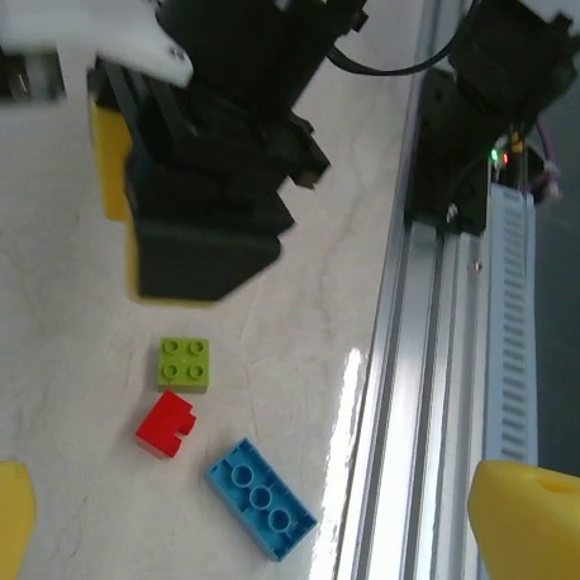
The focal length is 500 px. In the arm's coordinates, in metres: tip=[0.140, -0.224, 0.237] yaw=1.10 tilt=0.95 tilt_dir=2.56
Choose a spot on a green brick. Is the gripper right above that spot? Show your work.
Green brick: pixel (184, 364)
Going straight down, the gripper lands at: (189, 539)
Gap right in the image: about -0.010 m
Gap up in the image: about 0.101 m
Image right, in the arm's axes = (cos(yaw), sin(yaw)) = (cos(1.10), sin(1.10)) = (0.454, 0.891)
Image up, in the arm's axes = (-sin(yaw), cos(yaw)) = (-0.891, 0.454)
Move = gap right * image right + gap up * image up = -0.010 * (0.454, 0.891) + 0.101 * (-0.891, 0.454) = (-0.095, 0.037) m
New position = tip + move = (0.140, -0.224) + (-0.095, 0.037) = (0.045, -0.187) m
Distance to move = sqrt((-0.095)^2 + 0.037^2) = 0.102 m
Lined up (within 0.02 m)? 0.102 >= 0.02, so no
